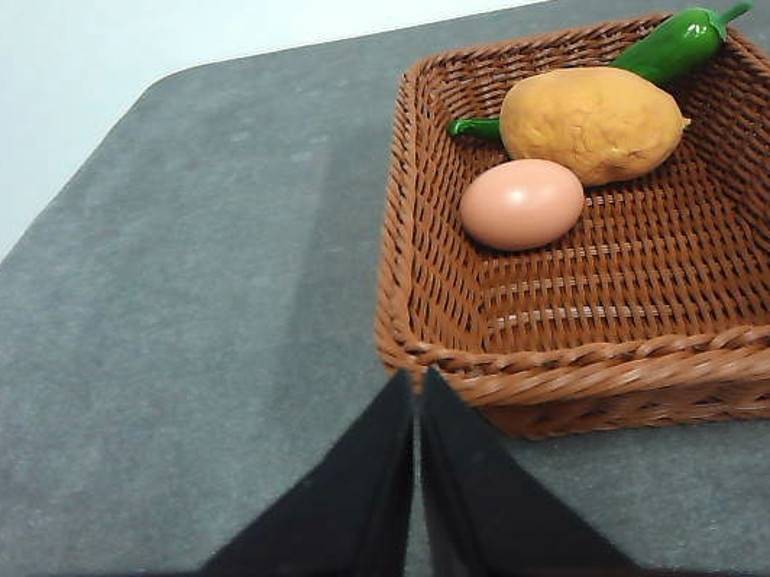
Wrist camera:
**Question:** Would the pale egg make it through a 10 cm-wide passage? Reply YES or NO.
**Answer:** YES

**Question:** What's the z-distance of the yellow-brown potato from the camera (cm)? Digits only.
**Answer:** 32.1

**Question:** In terms of depth, which comes first from the camera: the pale egg or the green chili pepper?
**Answer:** pale egg

